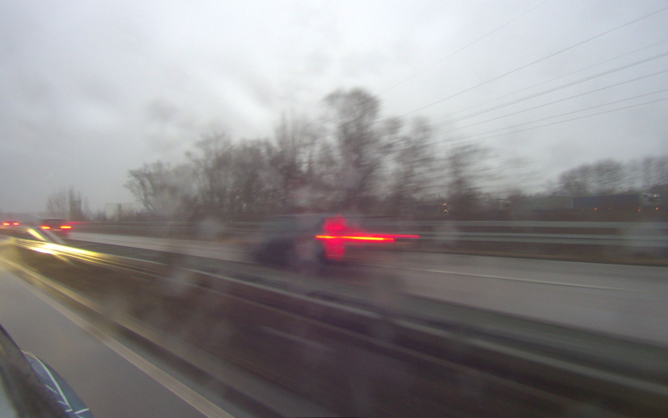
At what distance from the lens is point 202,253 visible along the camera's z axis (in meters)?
14.3

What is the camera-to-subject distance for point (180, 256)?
13087 mm

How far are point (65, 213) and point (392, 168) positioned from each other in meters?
85.6

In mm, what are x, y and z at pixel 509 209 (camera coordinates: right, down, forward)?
(7863, 52, 15101)

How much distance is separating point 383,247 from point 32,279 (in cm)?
854

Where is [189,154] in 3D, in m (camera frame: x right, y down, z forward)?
(-20.62, -7.64, 51.19)

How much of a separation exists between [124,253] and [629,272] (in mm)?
13801

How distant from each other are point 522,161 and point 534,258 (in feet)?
23.6

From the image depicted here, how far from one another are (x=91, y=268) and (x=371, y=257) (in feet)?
23.6

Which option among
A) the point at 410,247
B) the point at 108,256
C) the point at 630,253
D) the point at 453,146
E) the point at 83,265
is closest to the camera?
the point at 410,247

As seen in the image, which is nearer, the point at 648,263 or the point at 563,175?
the point at 648,263

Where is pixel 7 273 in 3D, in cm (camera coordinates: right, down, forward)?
(-874, 174, 943)

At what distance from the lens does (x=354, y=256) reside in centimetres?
701

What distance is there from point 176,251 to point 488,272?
13217mm

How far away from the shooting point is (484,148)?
1605 cm

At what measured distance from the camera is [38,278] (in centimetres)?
831

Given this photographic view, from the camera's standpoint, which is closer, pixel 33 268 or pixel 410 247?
pixel 410 247

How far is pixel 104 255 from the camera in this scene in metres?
8.02

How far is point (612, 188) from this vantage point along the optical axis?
21704 mm

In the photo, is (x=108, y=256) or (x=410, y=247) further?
(x=108, y=256)

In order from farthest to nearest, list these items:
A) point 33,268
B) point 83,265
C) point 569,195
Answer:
point 569,195 → point 33,268 → point 83,265

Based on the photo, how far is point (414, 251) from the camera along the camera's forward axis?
6.51m

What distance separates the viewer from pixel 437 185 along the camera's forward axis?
2109 centimetres
